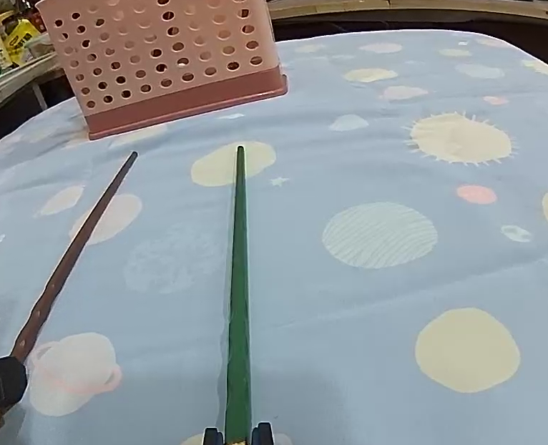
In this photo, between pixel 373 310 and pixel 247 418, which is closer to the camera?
pixel 247 418

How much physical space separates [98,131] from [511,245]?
13.90 inches

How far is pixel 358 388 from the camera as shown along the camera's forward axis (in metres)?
0.128

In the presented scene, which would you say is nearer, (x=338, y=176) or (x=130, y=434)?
(x=130, y=434)

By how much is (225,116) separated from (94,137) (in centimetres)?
13.9

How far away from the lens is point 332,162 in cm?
24.8

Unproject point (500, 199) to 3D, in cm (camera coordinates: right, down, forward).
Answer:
(10.9, -1.7, 19.6)

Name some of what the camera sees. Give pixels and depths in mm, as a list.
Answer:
- green chopstick [237, 311]: 160 mm

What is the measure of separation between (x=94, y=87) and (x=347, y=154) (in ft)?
0.795

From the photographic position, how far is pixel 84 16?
0.324m

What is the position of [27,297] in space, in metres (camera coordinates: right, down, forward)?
(-0.128, 0.033, 0.204)

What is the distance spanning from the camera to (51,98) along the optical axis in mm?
776

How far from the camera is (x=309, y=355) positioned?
0.142m

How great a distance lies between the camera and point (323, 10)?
65.4 centimetres

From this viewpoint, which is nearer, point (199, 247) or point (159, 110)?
point (199, 247)

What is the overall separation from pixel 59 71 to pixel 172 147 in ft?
1.828

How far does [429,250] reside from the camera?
174 millimetres

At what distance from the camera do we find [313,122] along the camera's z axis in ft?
0.977
